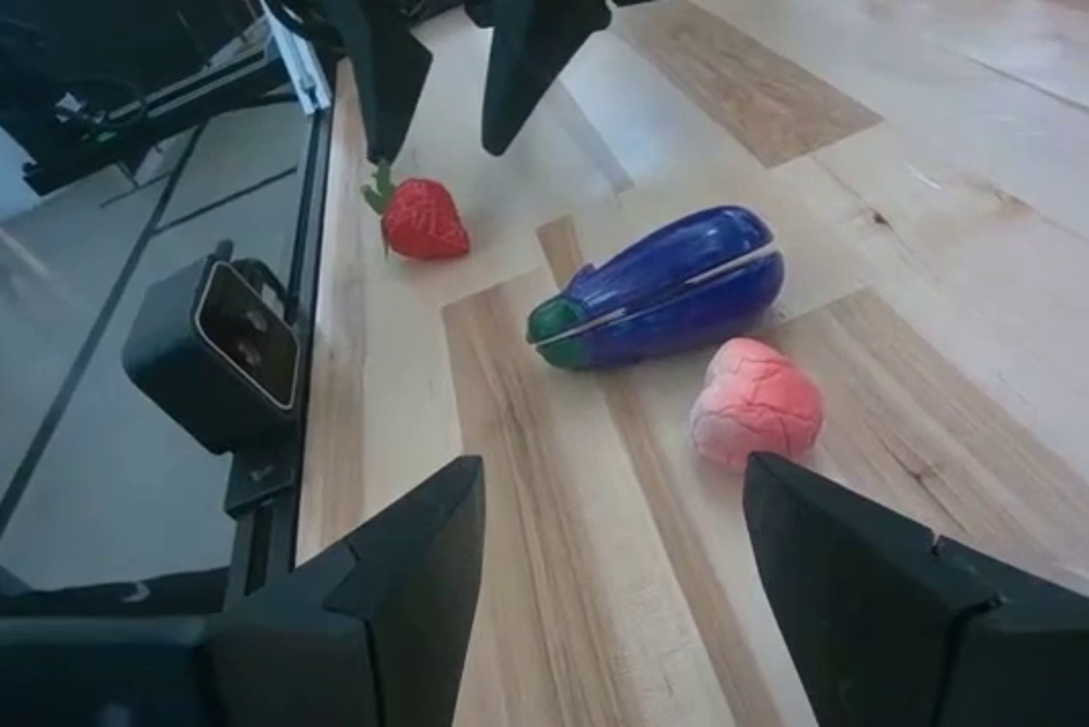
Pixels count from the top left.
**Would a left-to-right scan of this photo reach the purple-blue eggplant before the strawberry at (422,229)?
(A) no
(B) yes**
A

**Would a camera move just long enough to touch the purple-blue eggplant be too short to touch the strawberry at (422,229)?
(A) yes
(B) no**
A

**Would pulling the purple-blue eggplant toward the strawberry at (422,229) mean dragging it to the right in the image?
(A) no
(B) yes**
A

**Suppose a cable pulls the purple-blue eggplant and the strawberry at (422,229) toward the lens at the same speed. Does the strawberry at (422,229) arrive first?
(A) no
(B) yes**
A

